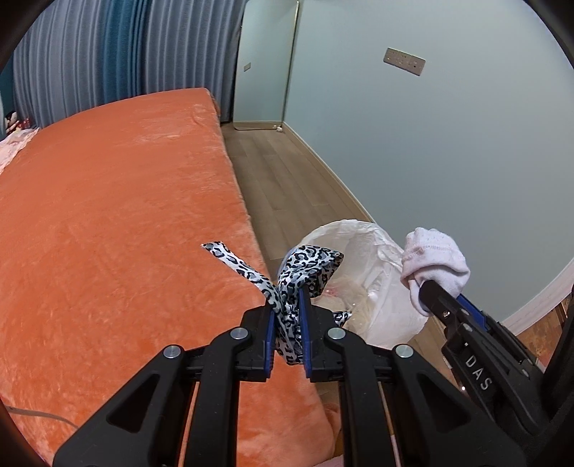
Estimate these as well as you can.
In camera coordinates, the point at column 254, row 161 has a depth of 1.49 meters.
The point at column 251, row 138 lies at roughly 1.75 meters from the camera.
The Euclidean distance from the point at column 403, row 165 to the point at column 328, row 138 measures 0.66 meters.
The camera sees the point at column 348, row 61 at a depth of 1.02 meters.
